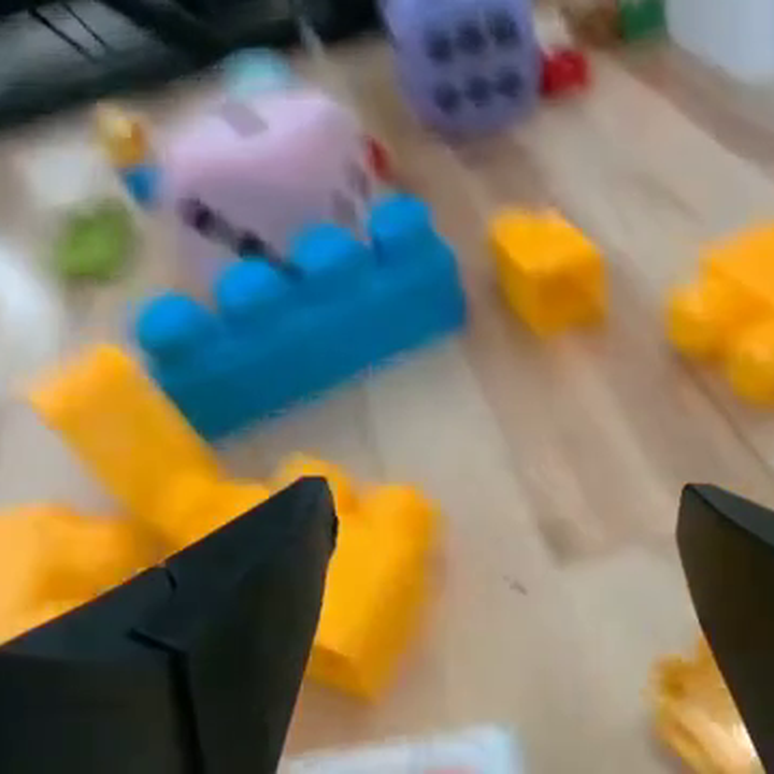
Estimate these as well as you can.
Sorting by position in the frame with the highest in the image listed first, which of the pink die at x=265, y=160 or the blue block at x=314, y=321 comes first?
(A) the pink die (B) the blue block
(A)
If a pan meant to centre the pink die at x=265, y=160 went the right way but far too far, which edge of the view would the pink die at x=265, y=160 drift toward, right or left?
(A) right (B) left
(A)
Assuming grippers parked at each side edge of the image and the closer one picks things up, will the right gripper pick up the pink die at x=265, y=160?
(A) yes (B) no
(B)
